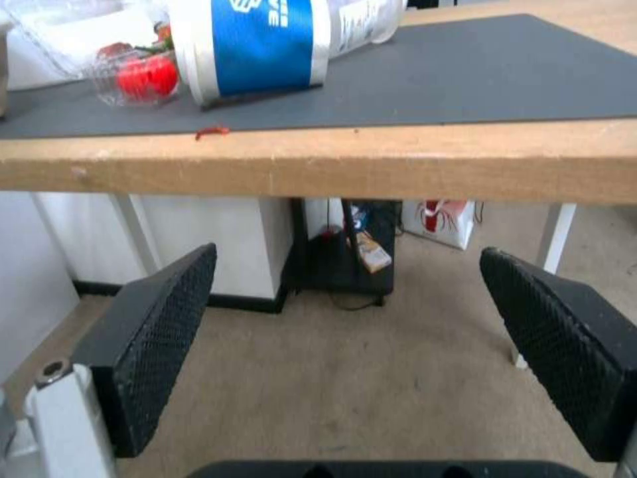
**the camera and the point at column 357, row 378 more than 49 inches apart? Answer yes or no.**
no

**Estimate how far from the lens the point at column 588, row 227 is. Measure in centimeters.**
132.9 centimeters

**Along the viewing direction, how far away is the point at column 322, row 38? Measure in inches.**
9.9 inches

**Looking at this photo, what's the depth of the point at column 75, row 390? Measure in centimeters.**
6.1 centimeters

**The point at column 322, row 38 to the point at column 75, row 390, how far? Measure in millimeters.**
242 millimeters

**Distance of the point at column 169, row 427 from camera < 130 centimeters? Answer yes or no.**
yes

